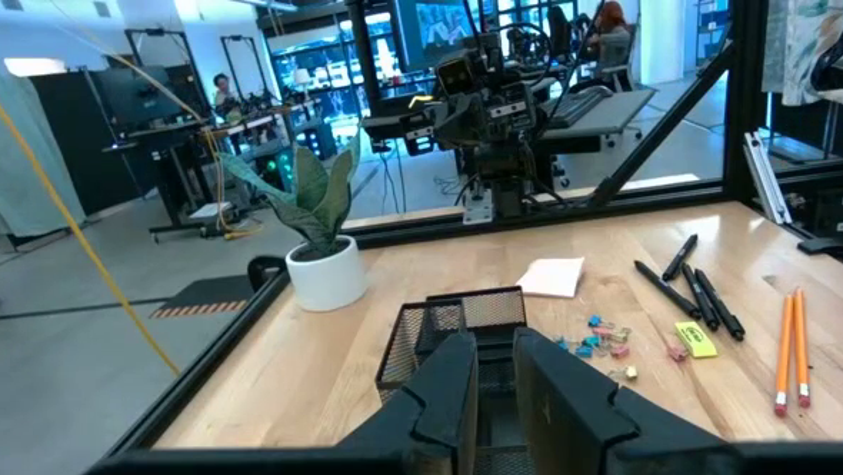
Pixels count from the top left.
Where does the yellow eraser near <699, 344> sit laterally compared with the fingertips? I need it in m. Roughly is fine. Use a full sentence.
Measured sideways from the fingers, the position of the yellow eraser near <699, 344> is 0.22 m to the right.
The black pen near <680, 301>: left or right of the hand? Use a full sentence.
Compared with the jaws, the black pen near <680, 301> is off to the right.
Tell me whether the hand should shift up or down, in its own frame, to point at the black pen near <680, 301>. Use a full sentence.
For pointing at the black pen near <680, 301>, the required vertical shift in the gripper's own frame is down.
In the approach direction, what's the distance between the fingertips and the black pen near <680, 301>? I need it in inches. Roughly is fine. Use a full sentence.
In the pointing direction, the distance still to close between the jaws and the black pen near <680, 301> is 14 in.
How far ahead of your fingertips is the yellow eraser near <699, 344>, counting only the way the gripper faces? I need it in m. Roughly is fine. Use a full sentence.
The forward offset of the yellow eraser near <699, 344> from the gripper's fingertips along the approach axis is 0.28 m.
